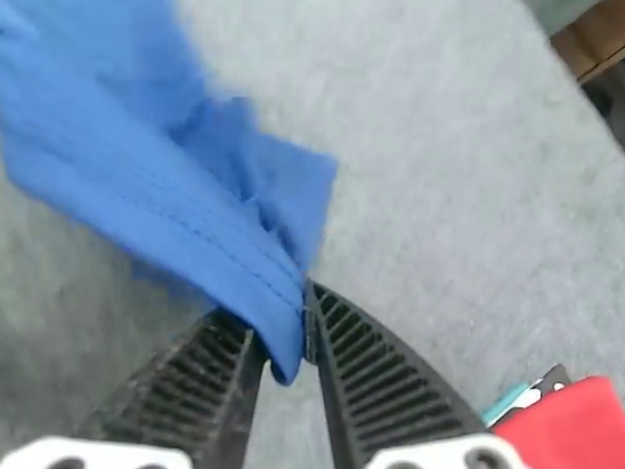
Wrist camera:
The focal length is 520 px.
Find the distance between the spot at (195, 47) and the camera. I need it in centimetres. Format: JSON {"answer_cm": 36.1}
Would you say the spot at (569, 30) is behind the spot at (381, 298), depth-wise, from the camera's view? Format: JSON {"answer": true}
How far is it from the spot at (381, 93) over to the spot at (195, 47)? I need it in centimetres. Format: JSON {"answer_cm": 13.9}
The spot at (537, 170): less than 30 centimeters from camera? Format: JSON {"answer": false}
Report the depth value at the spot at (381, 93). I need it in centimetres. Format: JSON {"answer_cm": 39.0}
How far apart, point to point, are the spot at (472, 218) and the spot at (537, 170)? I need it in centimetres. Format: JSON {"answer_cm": 7.4}
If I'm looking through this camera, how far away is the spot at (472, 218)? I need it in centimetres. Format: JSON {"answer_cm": 39.1}
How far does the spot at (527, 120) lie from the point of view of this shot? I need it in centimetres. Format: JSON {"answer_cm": 41.7}
